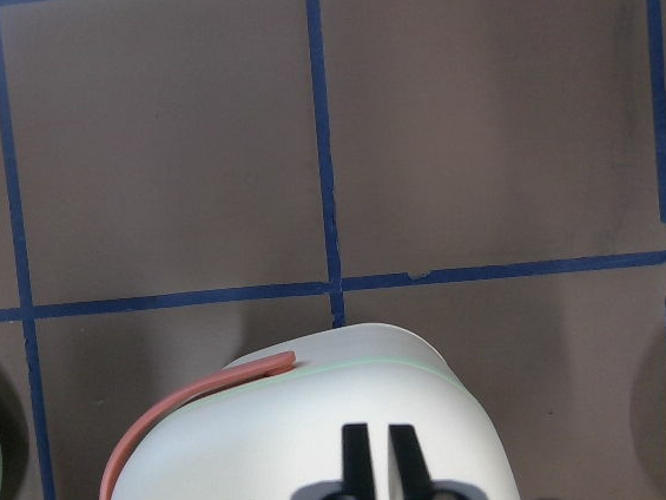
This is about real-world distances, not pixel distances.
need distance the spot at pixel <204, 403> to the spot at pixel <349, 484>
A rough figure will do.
~15 cm
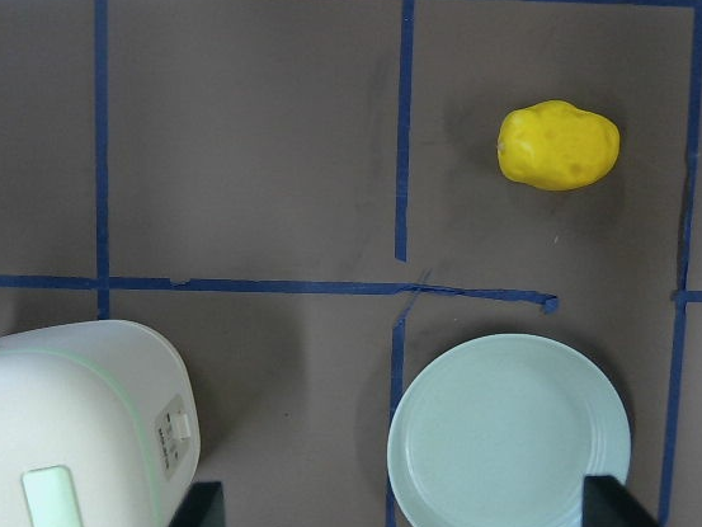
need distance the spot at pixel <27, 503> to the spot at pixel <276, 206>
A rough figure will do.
~27 cm
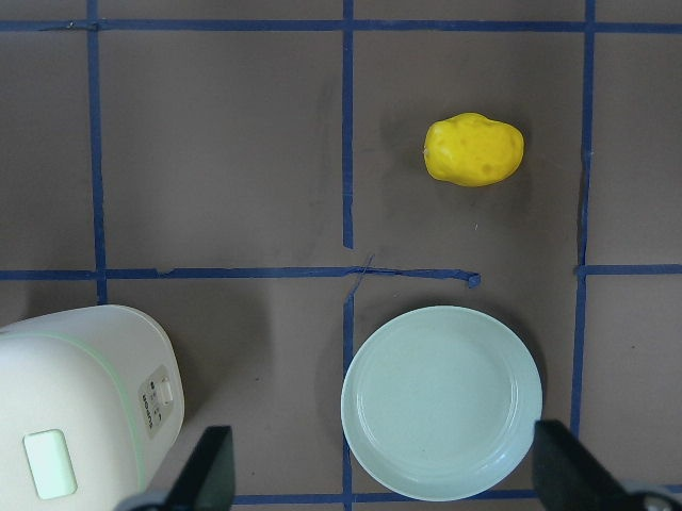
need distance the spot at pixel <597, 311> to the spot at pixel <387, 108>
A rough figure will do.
~30 cm
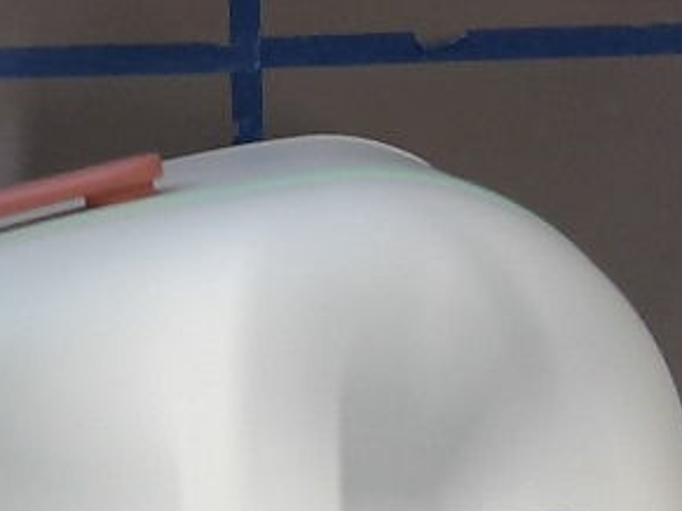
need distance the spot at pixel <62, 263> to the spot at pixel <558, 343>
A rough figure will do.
~9 cm
